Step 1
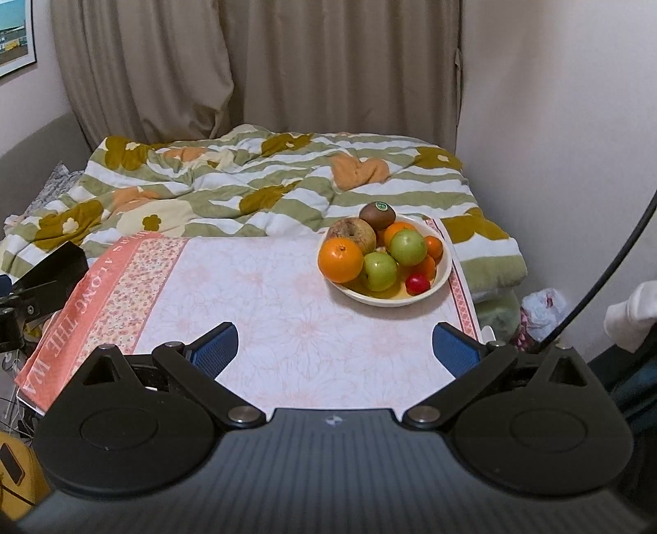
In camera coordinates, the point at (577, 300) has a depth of 24.1 inches.
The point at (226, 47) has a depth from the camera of 44.7 inches.
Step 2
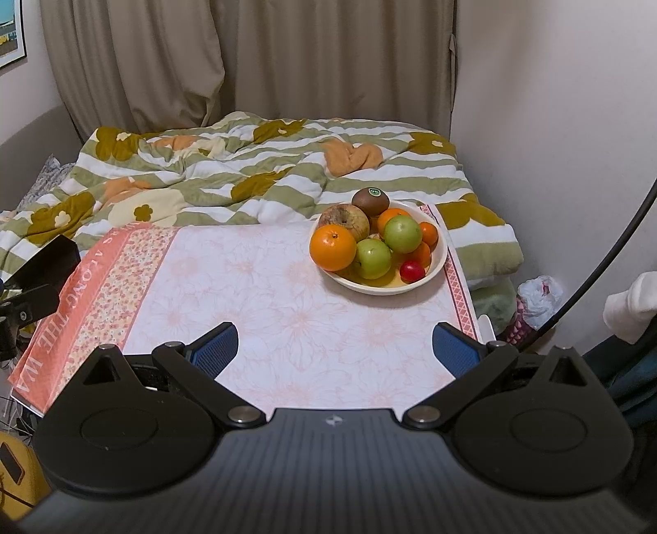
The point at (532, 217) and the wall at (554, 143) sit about 9.9 inches from each other.
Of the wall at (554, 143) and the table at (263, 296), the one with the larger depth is the wall.
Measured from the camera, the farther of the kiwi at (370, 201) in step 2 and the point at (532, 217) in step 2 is the point at (532, 217) in step 2.
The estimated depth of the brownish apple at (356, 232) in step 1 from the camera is 17.2 inches.
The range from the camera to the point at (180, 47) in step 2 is 40.5 inches.
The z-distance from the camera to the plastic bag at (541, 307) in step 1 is 27.7 inches.
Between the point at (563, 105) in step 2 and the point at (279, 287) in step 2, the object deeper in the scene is the point at (563, 105) in step 2.
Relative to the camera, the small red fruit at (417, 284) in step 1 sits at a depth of 16.2 inches.
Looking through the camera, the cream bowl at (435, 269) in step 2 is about 15.4 inches away.
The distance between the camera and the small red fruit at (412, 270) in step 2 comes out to 15.9 inches.
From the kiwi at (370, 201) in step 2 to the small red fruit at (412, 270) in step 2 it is 4.8 inches.
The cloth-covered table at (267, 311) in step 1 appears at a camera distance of 16.2 inches.
